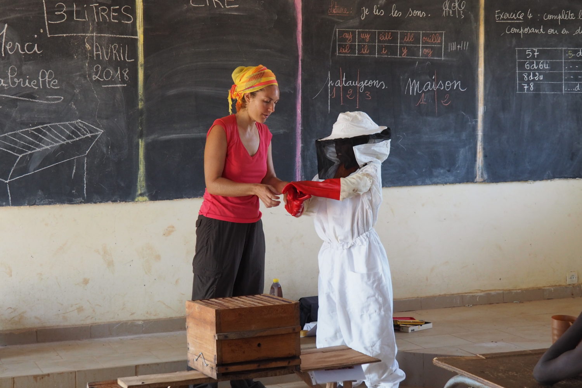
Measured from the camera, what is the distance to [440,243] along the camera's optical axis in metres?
5.15

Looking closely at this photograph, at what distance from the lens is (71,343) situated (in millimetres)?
4184

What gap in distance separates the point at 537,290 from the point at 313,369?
10.8ft

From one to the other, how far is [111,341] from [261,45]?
218 centimetres

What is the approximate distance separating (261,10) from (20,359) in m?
2.66

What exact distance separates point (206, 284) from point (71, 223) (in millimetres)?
1556

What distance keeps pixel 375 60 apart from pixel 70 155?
222 cm

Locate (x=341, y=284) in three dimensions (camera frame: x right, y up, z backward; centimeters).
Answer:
(26, -47, -349)

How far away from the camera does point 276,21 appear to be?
459 centimetres

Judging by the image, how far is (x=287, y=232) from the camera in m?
4.75

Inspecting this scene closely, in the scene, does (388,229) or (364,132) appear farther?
(388,229)

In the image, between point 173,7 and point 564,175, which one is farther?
point 564,175

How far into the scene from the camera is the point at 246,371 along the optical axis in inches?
97.5

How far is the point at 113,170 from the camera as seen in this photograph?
4.31 metres

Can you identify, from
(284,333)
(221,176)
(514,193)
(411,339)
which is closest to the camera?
(284,333)

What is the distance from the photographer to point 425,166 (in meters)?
5.05

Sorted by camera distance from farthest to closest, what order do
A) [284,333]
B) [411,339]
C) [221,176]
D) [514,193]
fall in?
[514,193] > [411,339] > [221,176] > [284,333]

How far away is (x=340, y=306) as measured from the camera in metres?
3.48

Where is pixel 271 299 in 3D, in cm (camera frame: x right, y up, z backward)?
(-8, -41, -261)

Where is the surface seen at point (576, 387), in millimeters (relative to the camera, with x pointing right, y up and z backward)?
(696, -471, -1640)

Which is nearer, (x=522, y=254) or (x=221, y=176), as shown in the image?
(x=221, y=176)

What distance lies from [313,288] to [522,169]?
193 cm

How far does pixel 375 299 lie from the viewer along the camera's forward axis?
3402mm
